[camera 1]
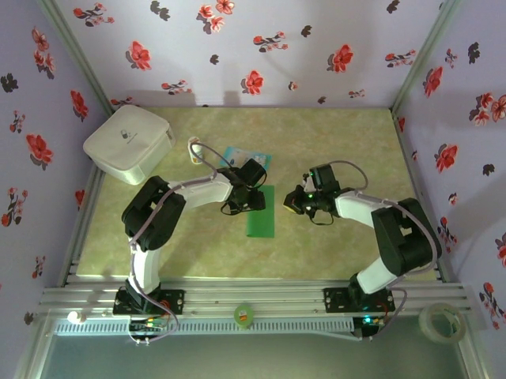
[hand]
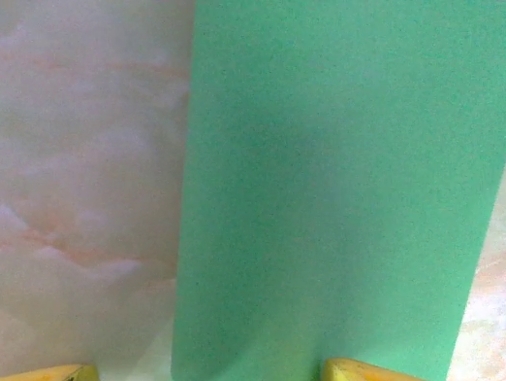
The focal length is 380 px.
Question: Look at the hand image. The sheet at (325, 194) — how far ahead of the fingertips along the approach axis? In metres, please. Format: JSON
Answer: {"value_m": 0.012}

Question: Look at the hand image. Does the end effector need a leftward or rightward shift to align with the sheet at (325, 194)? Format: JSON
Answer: {"value": "right"}

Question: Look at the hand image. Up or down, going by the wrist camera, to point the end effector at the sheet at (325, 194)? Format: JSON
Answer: {"value": "up"}

